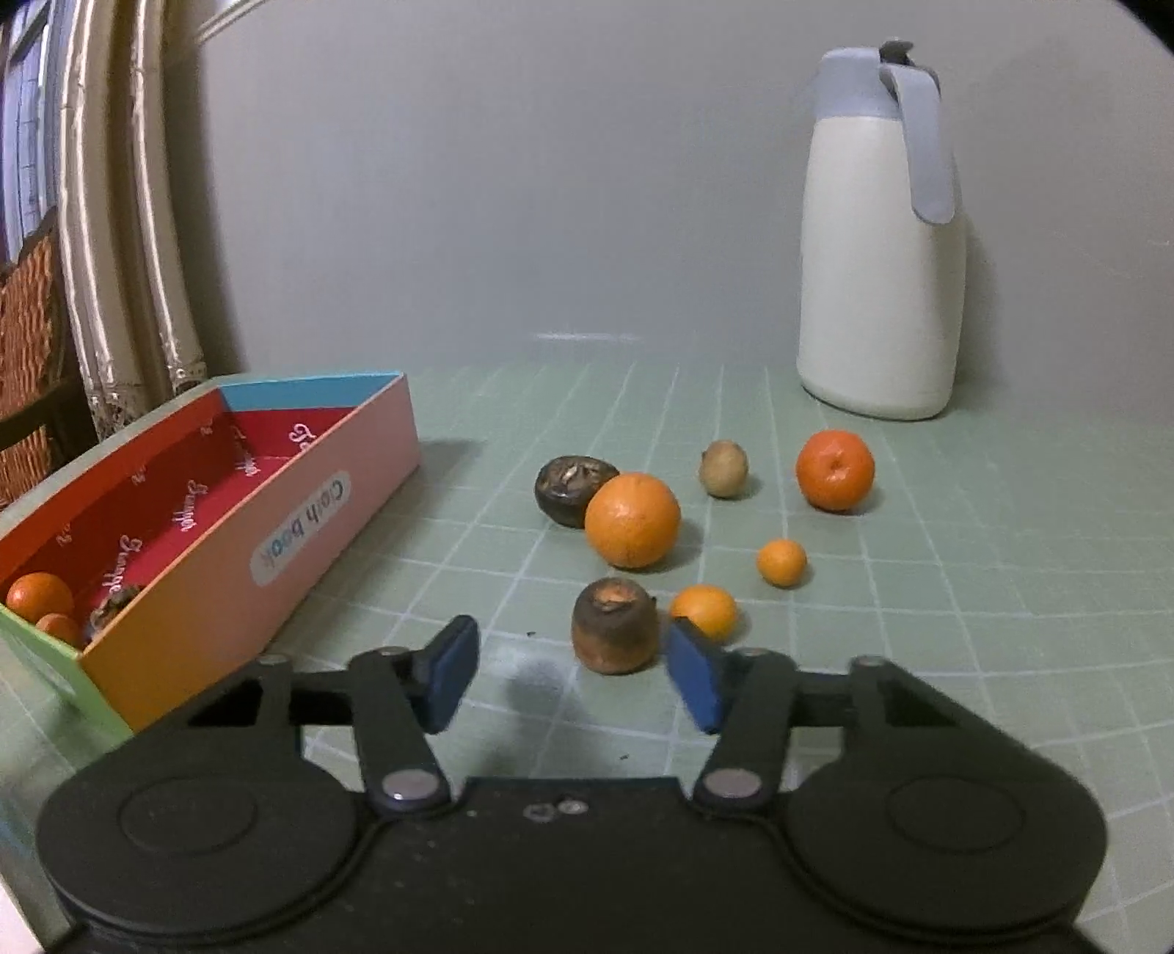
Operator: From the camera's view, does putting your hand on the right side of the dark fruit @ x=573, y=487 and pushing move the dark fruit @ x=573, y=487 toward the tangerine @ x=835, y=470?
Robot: No.
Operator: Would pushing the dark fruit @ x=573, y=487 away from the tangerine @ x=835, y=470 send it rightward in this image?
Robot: No.
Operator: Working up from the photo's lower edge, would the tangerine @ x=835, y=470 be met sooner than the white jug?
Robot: Yes.
